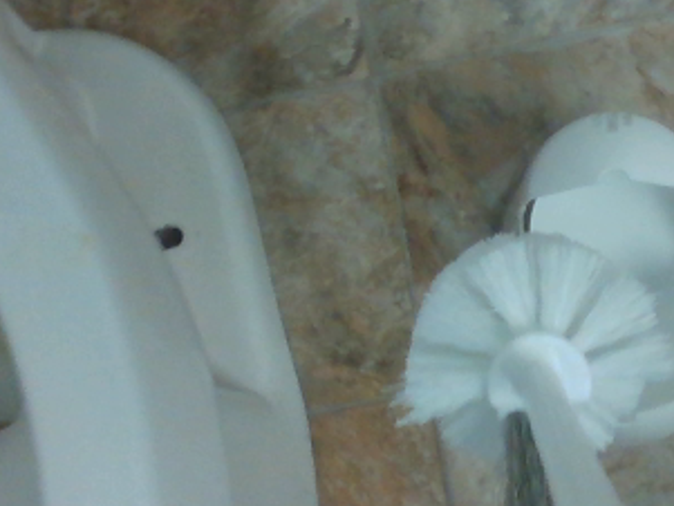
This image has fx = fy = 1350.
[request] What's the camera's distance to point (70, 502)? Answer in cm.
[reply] 46.0
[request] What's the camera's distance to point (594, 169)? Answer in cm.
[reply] 62.2
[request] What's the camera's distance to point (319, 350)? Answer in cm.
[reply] 82.7
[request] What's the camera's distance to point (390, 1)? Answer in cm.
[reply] 84.4
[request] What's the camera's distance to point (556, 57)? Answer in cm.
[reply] 81.8
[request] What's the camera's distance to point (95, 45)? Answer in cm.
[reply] 85.9
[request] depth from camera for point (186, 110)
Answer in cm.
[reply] 84.2
